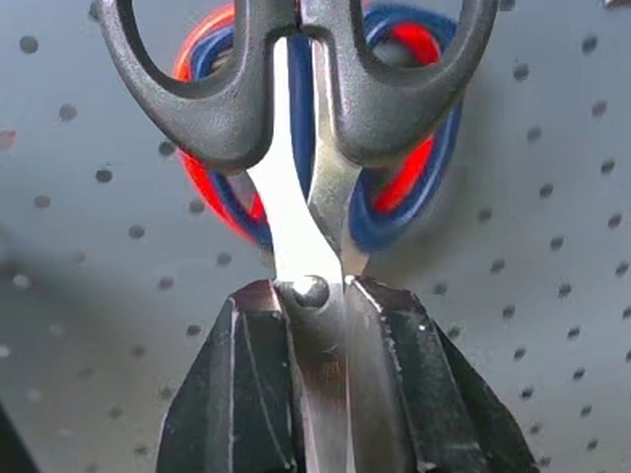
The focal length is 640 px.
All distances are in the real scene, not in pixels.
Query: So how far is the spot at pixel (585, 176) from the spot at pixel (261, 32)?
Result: 195 millimetres
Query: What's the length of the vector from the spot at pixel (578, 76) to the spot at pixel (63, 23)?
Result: 180 millimetres
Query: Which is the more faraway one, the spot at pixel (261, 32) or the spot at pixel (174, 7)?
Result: The spot at pixel (174, 7)
